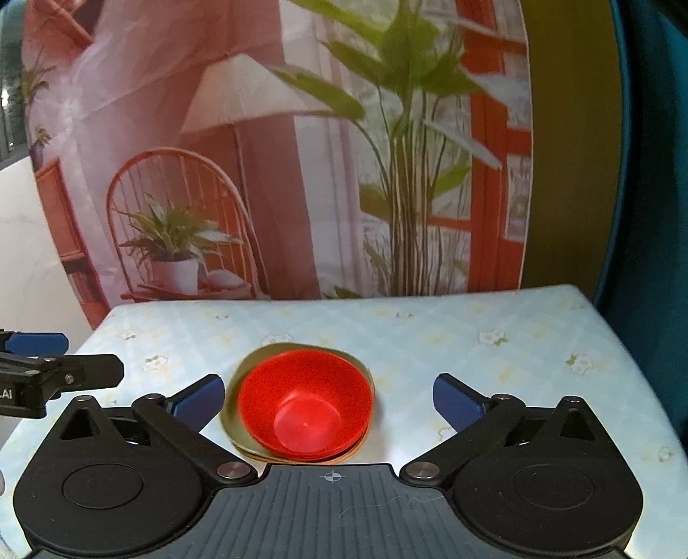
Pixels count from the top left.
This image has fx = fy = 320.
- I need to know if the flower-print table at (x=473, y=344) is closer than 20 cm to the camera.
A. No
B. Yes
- A.
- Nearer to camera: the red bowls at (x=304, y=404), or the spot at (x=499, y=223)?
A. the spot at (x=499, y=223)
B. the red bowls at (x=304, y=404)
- B.
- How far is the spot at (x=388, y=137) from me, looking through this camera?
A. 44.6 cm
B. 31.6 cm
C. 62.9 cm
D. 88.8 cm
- A.
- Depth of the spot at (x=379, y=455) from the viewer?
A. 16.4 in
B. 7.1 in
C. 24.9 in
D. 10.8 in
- D.
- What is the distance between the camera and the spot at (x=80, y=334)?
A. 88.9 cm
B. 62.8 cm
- A.
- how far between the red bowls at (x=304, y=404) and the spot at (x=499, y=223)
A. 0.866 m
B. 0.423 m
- B.
